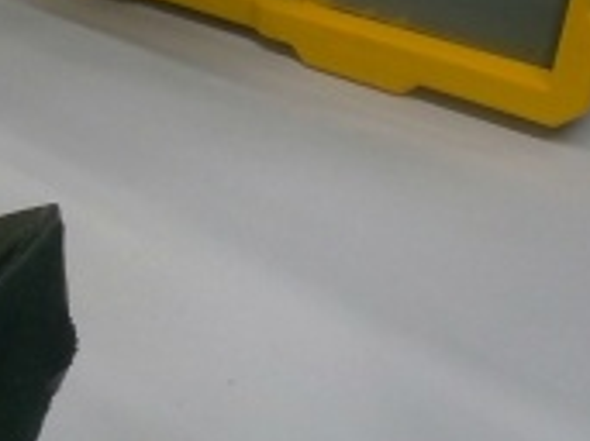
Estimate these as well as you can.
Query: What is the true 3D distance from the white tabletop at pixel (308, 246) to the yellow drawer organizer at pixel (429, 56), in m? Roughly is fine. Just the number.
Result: 0.11
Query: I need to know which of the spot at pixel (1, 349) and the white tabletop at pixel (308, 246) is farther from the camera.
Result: white tabletop at pixel (308, 246)
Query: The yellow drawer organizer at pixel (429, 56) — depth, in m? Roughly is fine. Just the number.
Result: 0.31
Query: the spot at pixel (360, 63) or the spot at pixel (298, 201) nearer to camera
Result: spot at pixel (298, 201)
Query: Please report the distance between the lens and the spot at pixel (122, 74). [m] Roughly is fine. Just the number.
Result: 0.34
